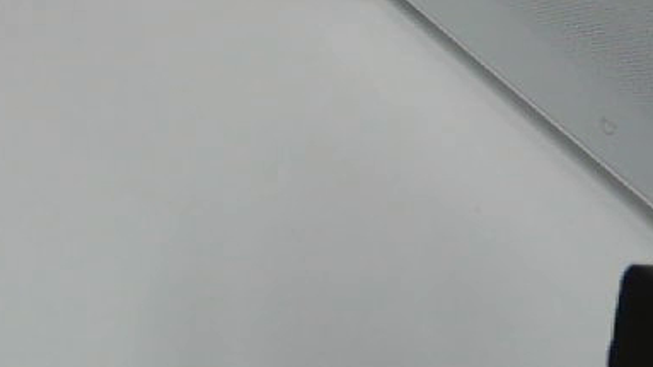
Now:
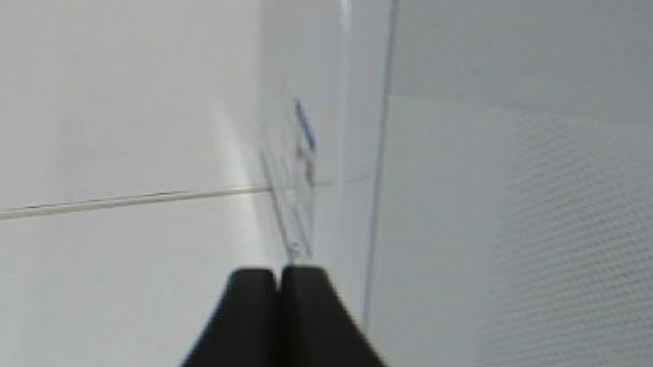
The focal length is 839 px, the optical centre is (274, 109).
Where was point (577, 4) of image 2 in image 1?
out of view
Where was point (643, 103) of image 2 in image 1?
out of view
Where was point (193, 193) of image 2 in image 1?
out of view
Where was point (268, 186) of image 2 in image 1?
out of view
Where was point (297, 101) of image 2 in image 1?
out of view
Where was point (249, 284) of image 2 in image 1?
on the gripper
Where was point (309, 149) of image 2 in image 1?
out of view
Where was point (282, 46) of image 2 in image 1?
out of view
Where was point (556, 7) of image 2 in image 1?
out of view
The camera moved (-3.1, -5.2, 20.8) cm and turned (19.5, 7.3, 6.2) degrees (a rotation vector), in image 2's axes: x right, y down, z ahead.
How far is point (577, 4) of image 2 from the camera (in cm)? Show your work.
In image 1: out of view, so can't triangulate
Estimated depth ≈ 18.7 cm
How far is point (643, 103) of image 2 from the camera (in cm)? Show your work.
In image 1: out of view, so can't triangulate
Estimated depth ≈ 18.3 cm
